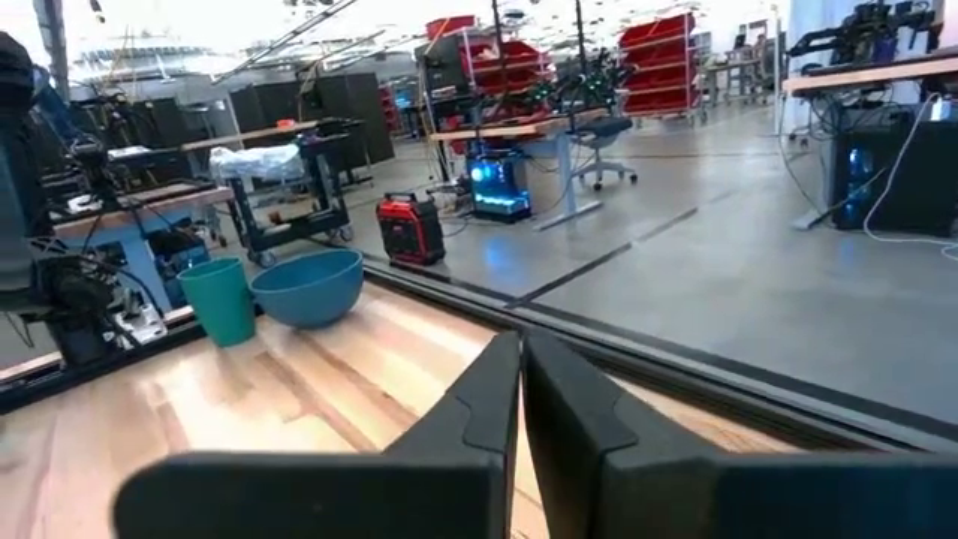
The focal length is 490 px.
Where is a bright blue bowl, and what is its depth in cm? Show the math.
Position in the image: (307, 289)
Endpoints: (258, 302), (362, 281)
Size in pixels = √((362 - 258)² + (302 - 281)²) = 106 px
True size ≈ 13.1 cm
Distance = focal length × true size / size in pixels = 490 × 13.1 / 106 = 60.6 cm
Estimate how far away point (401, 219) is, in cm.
321.0
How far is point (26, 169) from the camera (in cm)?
56.3
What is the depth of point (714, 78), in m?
4.84
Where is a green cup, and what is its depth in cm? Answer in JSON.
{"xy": [214, 279], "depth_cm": 60.7}
